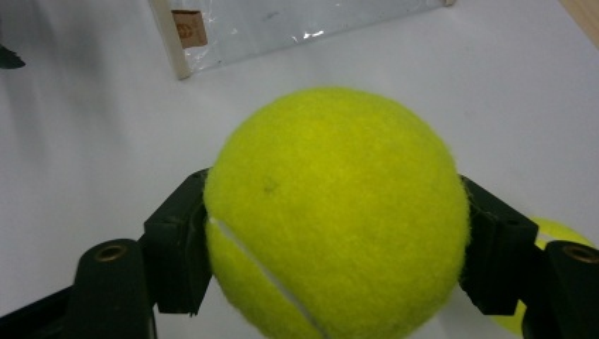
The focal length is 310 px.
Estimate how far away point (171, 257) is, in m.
0.068
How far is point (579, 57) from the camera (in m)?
0.264
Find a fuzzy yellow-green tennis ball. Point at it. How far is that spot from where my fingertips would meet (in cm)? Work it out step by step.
Where the fingertips would meet: at (323, 187), depth ≈ 11.2 cm
Fuzzy yellow-green tennis ball: at (335, 199), depth ≈ 6.0 cm
Ahead = object depth − fingertip depth = 6.0 − 11.2 = -5.2 cm
Right of the fingertips ≈ -0.2 cm
Down from the fingertips ≈ -0.1 cm
Distance = √(ahead² + right² + down²) = √((-5.2)² + (-0.2)² + (-0.1)²) = 5.2 cm
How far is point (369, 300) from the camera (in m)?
0.057
